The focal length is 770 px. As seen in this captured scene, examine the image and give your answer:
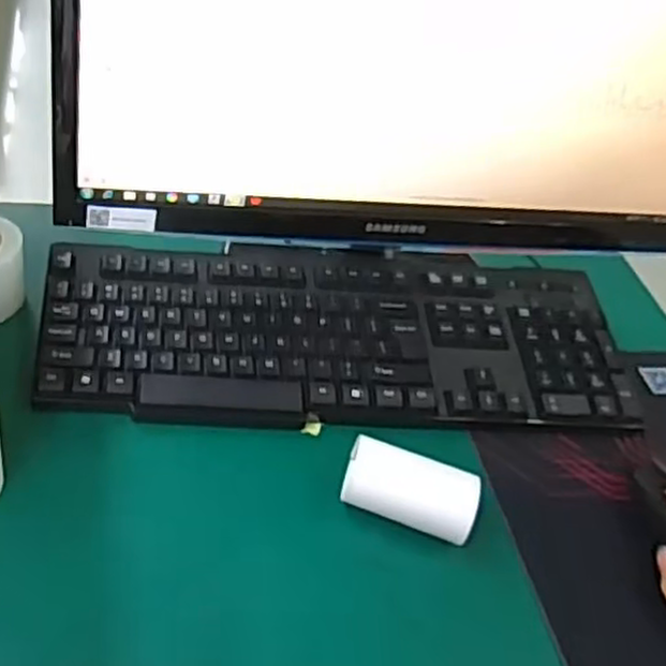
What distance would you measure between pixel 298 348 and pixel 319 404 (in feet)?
0.15

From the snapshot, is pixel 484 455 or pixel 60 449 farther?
pixel 484 455

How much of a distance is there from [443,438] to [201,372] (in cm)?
17.9

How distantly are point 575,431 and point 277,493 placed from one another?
23.1 centimetres

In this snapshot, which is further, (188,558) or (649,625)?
(649,625)

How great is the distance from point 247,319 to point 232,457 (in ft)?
0.35

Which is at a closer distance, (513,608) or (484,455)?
(513,608)

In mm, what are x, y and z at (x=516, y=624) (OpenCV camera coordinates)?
(98, 169, 514)

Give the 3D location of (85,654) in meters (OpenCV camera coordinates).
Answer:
(-0.143, 0.181, 0.434)

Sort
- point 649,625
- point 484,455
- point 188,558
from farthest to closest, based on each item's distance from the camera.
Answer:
point 484,455, point 649,625, point 188,558

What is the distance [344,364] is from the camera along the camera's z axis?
584 millimetres

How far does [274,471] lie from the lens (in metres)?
0.54

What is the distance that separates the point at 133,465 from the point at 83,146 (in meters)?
0.22

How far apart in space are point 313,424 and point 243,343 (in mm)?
75

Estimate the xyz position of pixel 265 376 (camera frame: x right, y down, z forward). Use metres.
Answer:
(-0.054, 0.030, 0.564)

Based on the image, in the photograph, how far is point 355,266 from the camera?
2.092ft

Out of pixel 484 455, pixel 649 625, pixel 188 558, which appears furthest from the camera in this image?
pixel 484 455

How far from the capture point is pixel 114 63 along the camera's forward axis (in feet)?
1.56

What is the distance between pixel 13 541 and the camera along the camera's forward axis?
1.505 feet

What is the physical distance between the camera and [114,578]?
1.514 feet

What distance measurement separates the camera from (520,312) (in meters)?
0.65

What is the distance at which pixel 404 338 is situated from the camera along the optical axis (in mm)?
609

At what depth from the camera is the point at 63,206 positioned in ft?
1.74
